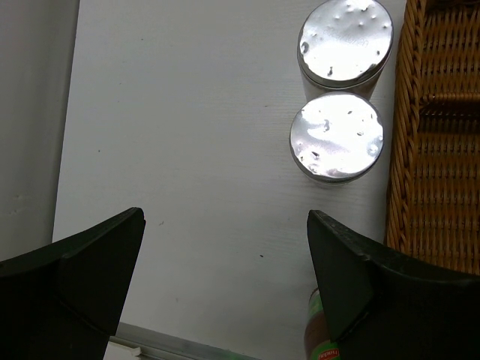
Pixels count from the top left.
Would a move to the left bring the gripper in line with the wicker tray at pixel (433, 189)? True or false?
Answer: False
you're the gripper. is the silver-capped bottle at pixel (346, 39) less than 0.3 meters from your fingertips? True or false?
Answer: True
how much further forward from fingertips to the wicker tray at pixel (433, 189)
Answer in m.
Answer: Something like 0.099 meters.
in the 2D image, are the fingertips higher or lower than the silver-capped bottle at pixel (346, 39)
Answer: In the 2D image, the fingertips appear lower than the silver-capped bottle at pixel (346, 39).
